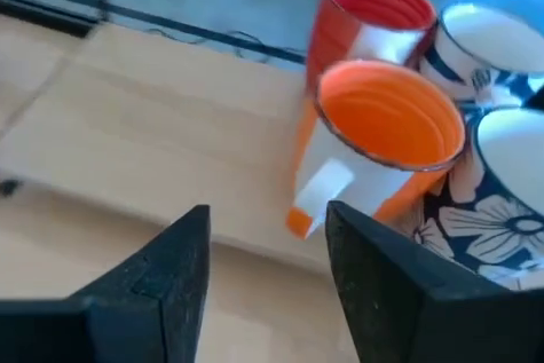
**Question:** Should someone who says the blue mug seen at (x=490, y=54) appears right of the gripper in the wrist camera view be corrected?
a: yes
b: no
**Answer:** b

**Question:** Suppose the picture is shown in a mirror. Does the white patterned mug seen at (x=511, y=220) then appear on the left?
a: no
b: yes
**Answer:** b

**Question:** In the camera image, does the blue mug seen at (x=490, y=54) fail to be on the gripper's left?
a: yes
b: no
**Answer:** a

